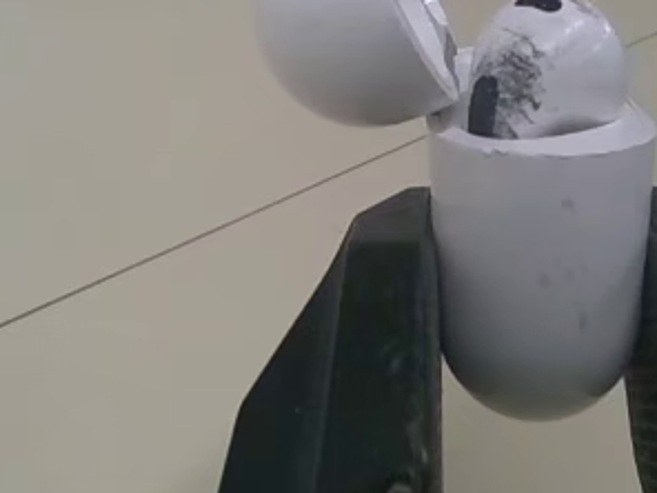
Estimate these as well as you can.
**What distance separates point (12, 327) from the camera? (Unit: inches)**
9.6 inches

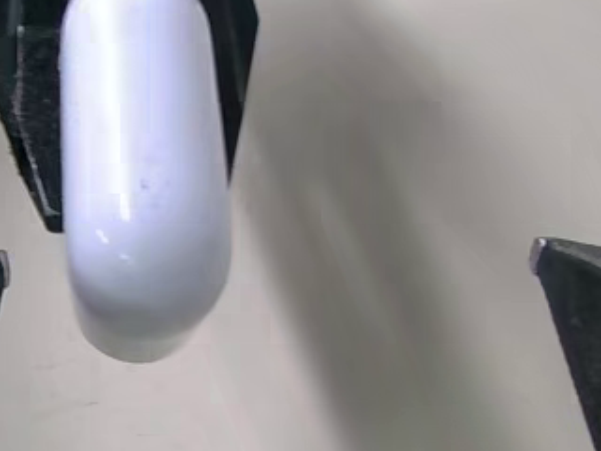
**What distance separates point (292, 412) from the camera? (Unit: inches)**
8.8 inches

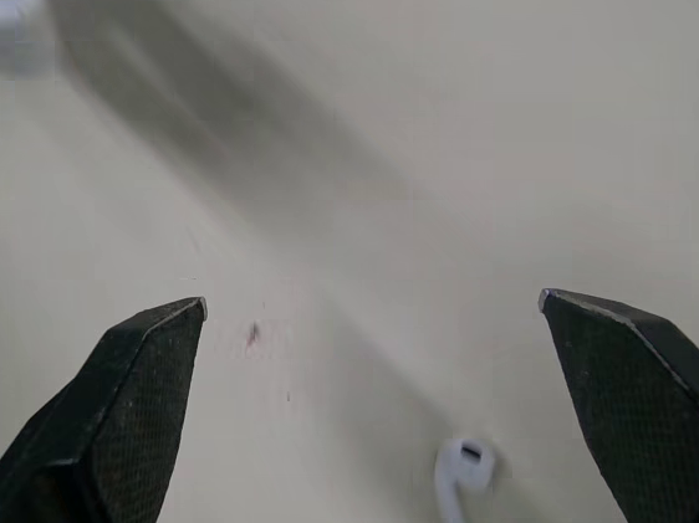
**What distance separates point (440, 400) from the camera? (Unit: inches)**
6.2 inches

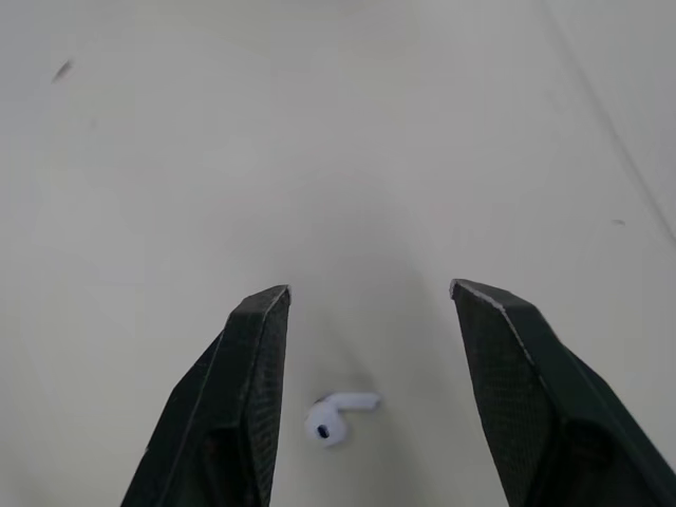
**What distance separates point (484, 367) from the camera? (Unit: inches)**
3.2 inches

